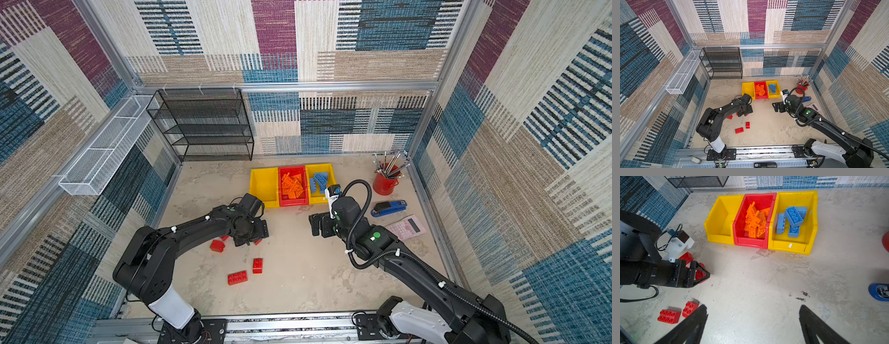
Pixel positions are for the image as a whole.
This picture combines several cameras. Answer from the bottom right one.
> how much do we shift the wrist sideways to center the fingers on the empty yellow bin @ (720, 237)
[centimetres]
left by 11.6
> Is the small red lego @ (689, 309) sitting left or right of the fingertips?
left
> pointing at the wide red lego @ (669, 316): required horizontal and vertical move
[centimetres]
left by 26.6; down by 20.4
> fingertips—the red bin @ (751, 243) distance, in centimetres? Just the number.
24.4
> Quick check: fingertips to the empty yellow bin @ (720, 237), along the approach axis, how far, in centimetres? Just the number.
28.7
